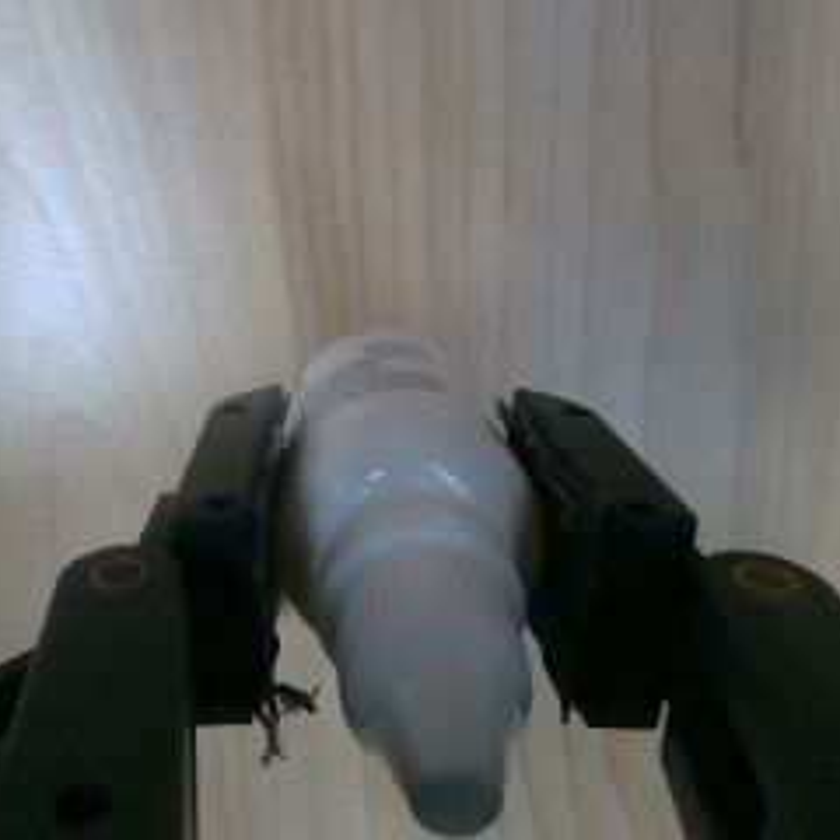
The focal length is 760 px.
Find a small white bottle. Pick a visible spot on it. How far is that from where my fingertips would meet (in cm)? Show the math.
Where the fingertips would meet: at (380, 463), depth ≈ 11.2 cm
Small white bottle: at (411, 533), depth ≈ 7.3 cm
Ahead = object depth − fingertip depth = 7.3 − 11.2 = -3.9 cm
Right of the fingertips ≈ 0.0 cm
Down from the fingertips ≈ 0.4 cm
Straight-line distance = √(ahead² + right² + down²) = √((-3.9)² + 0.0² + 0.4²) = 3.9 cm
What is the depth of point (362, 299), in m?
0.142
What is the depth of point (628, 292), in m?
0.144
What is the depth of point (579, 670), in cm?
7.8
